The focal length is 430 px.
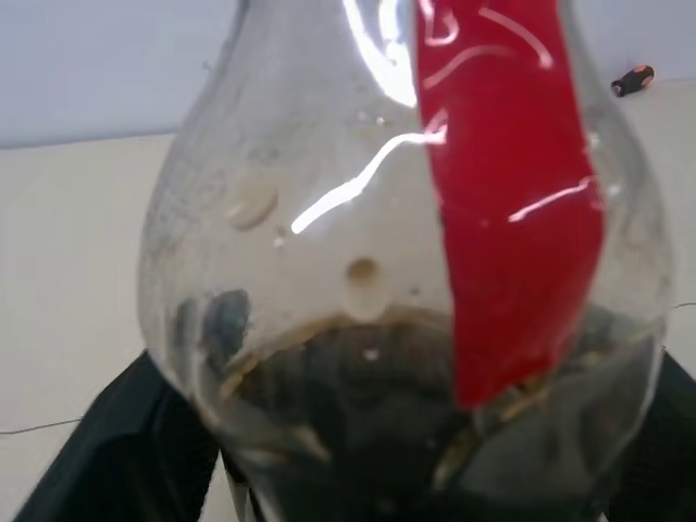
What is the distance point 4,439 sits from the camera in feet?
0.50
